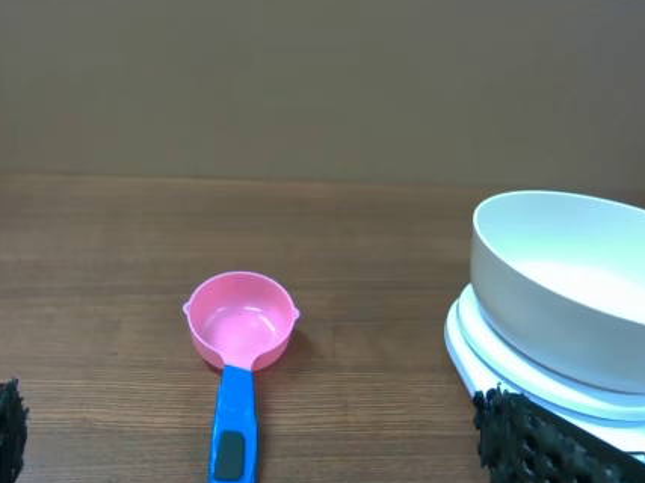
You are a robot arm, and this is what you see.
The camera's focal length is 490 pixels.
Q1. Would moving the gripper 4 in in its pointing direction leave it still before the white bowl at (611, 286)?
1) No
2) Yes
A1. 2) Yes

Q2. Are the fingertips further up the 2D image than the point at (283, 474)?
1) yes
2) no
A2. 1) yes

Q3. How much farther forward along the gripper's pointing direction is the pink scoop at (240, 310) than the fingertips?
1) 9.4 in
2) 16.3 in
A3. 1) 9.4 in

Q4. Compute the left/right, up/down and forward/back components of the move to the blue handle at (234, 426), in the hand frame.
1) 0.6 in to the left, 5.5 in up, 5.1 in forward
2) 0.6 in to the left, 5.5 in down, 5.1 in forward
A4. 2) 0.6 in to the left, 5.5 in down, 5.1 in forward

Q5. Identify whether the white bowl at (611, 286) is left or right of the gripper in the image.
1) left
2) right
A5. 2) right

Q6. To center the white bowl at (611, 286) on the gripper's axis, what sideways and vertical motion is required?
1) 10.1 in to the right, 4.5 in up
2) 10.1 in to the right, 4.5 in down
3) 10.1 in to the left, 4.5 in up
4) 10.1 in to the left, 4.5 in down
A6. 2) 10.1 in to the right, 4.5 in down

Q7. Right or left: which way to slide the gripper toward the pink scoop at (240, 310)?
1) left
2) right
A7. 1) left

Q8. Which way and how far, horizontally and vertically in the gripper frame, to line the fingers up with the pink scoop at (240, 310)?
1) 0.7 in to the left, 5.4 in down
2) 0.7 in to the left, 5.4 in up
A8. 1) 0.7 in to the left, 5.4 in down

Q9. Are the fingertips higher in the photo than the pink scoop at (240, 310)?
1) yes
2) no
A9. 2) no

